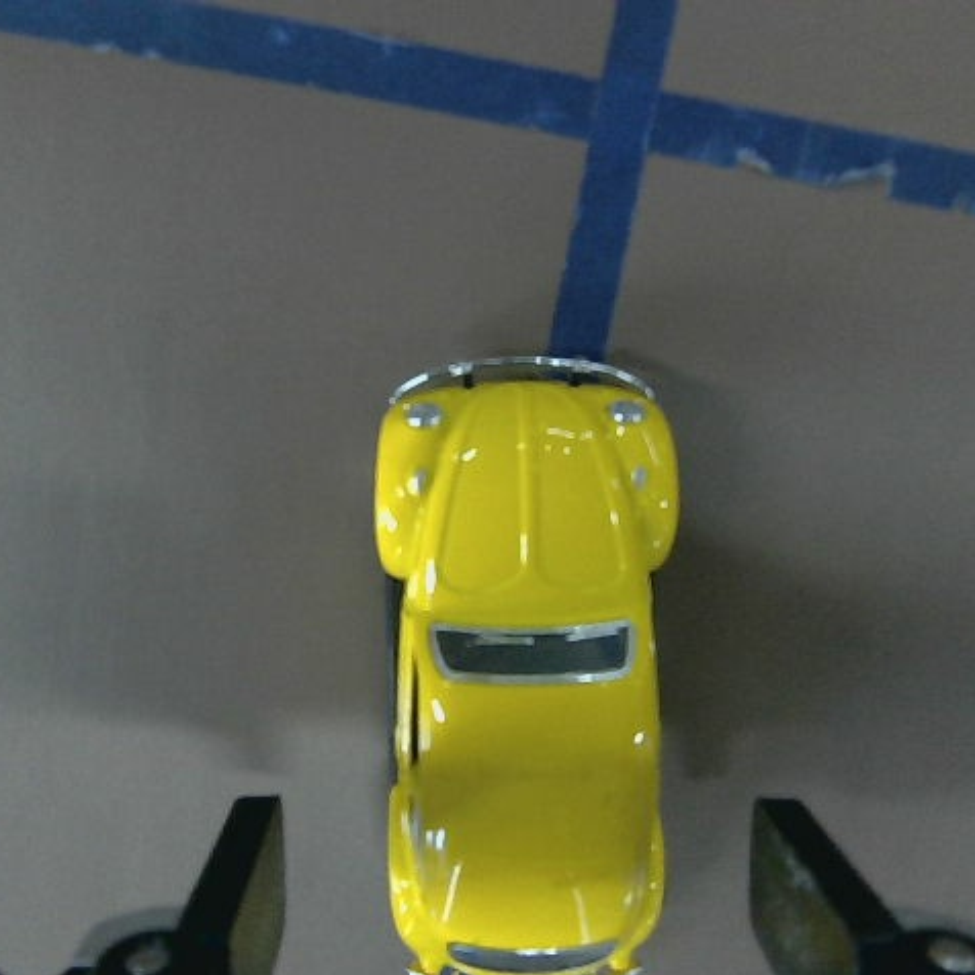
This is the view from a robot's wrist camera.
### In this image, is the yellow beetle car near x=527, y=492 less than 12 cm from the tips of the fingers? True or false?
True

